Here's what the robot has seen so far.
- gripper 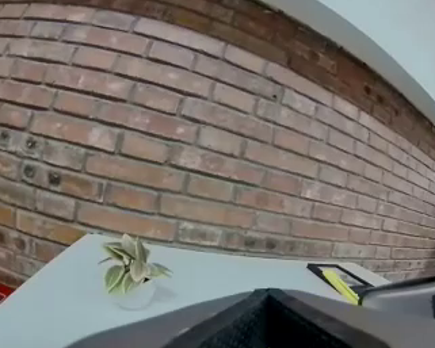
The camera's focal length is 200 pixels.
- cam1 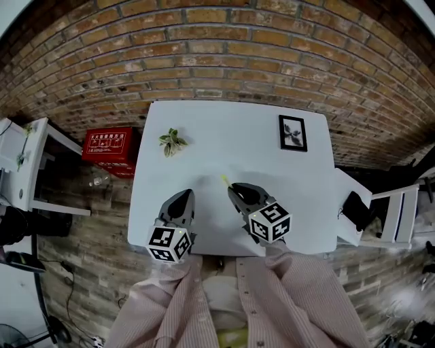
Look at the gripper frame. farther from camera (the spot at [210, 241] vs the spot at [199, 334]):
spot at [210, 241]
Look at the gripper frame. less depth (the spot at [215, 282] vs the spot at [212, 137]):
spot at [215, 282]
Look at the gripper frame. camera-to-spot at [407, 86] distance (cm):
50.5
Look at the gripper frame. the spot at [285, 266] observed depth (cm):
48.2
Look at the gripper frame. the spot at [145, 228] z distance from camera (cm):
47.2
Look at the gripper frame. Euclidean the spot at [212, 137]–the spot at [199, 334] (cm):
45.5
